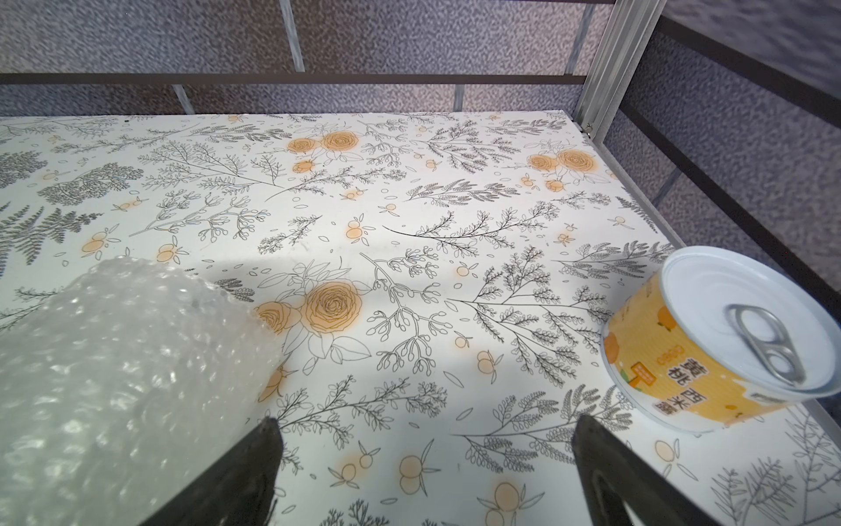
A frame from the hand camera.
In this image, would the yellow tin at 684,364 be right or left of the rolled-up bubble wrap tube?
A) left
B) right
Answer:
B) right
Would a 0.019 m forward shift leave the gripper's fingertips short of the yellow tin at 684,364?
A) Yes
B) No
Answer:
A) Yes
